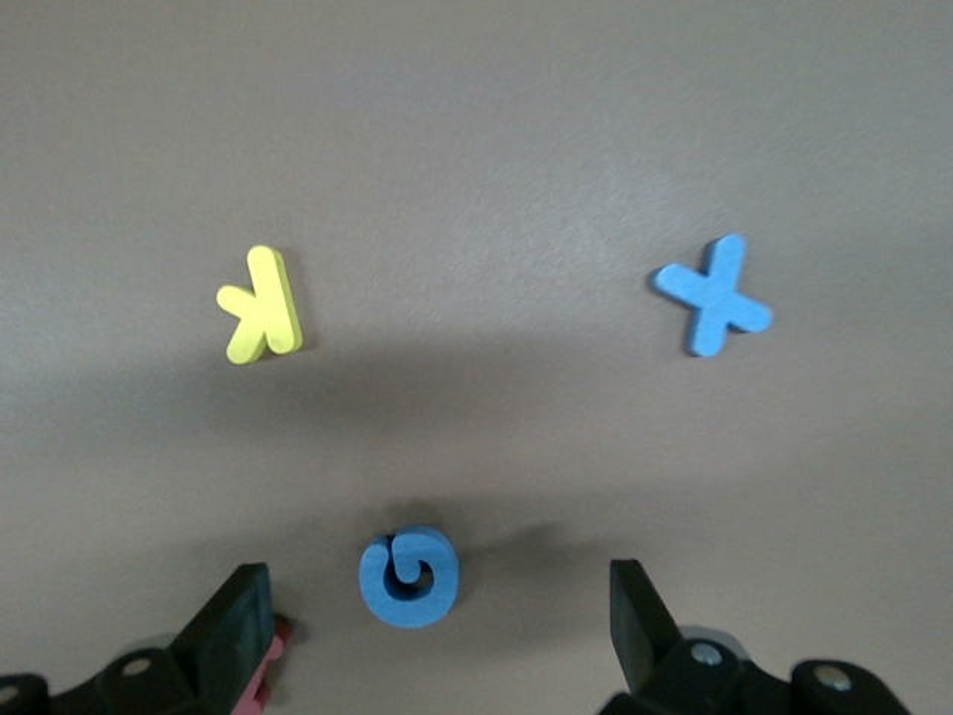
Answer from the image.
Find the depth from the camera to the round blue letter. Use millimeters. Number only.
182
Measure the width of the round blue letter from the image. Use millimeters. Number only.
31
